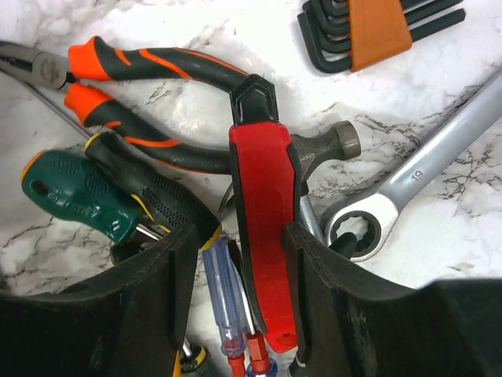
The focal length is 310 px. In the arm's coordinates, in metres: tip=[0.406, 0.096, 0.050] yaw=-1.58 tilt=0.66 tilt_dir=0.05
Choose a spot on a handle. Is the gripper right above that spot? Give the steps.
Handle: at (171, 206)
Where the gripper would land: (240, 230)
Offset right in the picture ≈ -0.037 m
Offset up in the picture ≈ 0.010 m
Picture right, in the arm's axes = (cos(yaw), sin(yaw)) = (cos(-1.58), sin(-1.58)) = (-0.009, -1.000)
Picture up, in the arm's axes = (-sin(yaw), cos(yaw)) = (1.000, -0.009)
Move = offset right · picture right + offset up · picture up = -0.037 · (-0.009, -1.000) + 0.010 · (1.000, -0.009) = (0.010, 0.037) m
Goal = tip + move = (0.406, 0.096) + (0.010, 0.037) = (0.416, 0.133) m
Length of the move = √(0.010² + 0.037²) = 0.038 m
Lined up (within 0.02 m)? 0.038 ≥ 0.02, so no
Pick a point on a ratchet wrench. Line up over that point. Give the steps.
Ratchet wrench: at (380, 203)
Where the gripper would land: (240, 230)
Offset right in the picture ≈ 0.075 m
Offset up in the picture ≈ 0.008 m
Picture right, in the arm's axes = (cos(yaw), sin(yaw)) = (cos(-1.58), sin(-1.58)) = (-0.009, -1.000)
Picture up, in the arm's axes = (-sin(yaw), cos(yaw)) = (1.000, -0.009)
Move = offset right · picture right + offset up · picture up = 0.075 · (-0.009, -1.000) + 0.008 · (1.000, -0.009) = (0.007, -0.075) m
Goal = tip + move = (0.406, 0.096) + (0.007, -0.075) = (0.413, 0.021) m
Length of the move = √(0.007² + (-0.075)²) = 0.075 m
Already lined up (within 0.02 m)? 0.075 ≥ 0.02, so no
